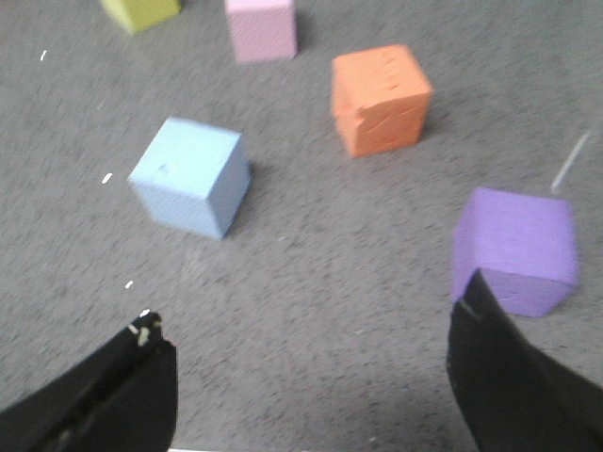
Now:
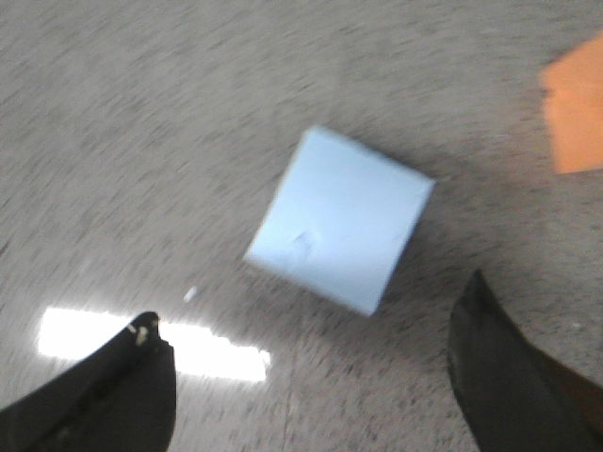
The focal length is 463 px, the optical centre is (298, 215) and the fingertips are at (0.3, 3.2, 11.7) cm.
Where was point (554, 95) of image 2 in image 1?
[339, 117]
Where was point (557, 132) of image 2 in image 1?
[346, 136]
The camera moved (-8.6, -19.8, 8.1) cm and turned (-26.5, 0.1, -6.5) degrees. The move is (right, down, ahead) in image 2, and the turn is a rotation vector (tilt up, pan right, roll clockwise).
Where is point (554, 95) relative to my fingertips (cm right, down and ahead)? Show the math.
Same point in image 1: (339, 117)
Lens distortion: small
Corrected for the turn = (339, 117) rotated by (26.5, -0.1, 6.5) degrees = (376, -145)
Disparity in y = -145 - 95 = -240 px
Pixels from centre = -145 - 215 = -360 px
Depth = (focal length * move down - pixels from centre * move ahead) / disparity = (463 * (-19.8) - (-360) * 8.1) / (-240) = (-9167.4 - (-2916)) / (-240) = -6251.4 / (-240) = 26.0 cm
Right of the camera ≈ 14.2 cm
Down from the camera ≈ -6.6 cm
From the fingertips = (right, down, depth) - fingertips = (14.2, -6.6, 26.0) - (0.3, 3.2, 11.7) = (13.9, -9.8, 14.3) cm
Between the fingers? no
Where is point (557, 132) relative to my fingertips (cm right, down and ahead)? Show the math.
Same point in image 1: (346, 136)
Lens distortion: small
Corrected for the turn = (346, 136) rotated by (26.5, -0.1, 6.5) degrees = (380, -115)
Disparity in y = -115 - 132 = -247 px
Pixels from centre = -115 - 215 = -330 px
Depth = (focal length * move down - pixels from centre * move ahead) / disparity = (463 * (-19.8) - (-330) * 8.1) / (-247) = (-9167.4 - (-2673)) / (-247) = -6494.4 / (-247) = 26.3 cm
Right of the camera ≈ 14.5 cm
Down from the camera ≈ -4.7 cm
From the fingertips = (right, down, depth) - fingertips = (14.5, -4.7, 26.3) - (0.3, 3.2, 11.7) = (14.2, -7.9, 14.6) cm
Between the fingers? no
